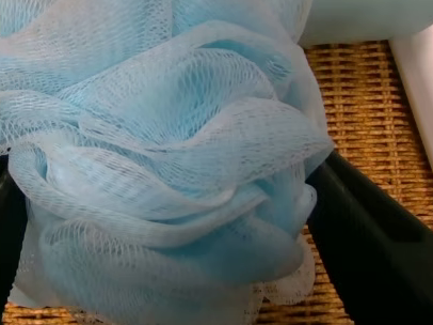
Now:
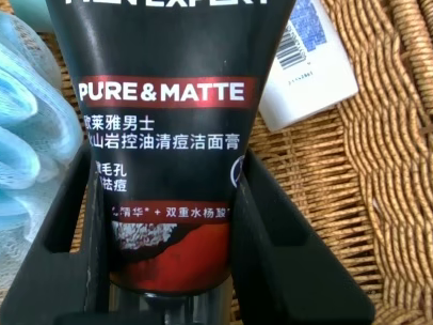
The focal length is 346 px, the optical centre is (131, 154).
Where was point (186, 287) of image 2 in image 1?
out of view
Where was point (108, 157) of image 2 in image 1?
out of view
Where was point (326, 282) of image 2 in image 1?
on the gripper
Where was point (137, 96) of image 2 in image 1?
out of view
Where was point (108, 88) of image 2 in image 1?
out of view
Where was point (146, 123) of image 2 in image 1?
out of view
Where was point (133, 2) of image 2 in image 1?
out of view
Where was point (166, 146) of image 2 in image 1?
out of view
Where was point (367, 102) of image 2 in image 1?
out of view
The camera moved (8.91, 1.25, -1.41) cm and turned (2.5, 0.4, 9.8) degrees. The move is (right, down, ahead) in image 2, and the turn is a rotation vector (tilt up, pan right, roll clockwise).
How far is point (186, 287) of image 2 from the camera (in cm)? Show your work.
Same point in image 1: out of view, so can't triangulate
Depth by eye ≈ 9.8 cm
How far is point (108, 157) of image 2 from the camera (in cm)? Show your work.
Same point in image 1: out of view, so can't triangulate
Depth by eye ≈ 9.0 cm
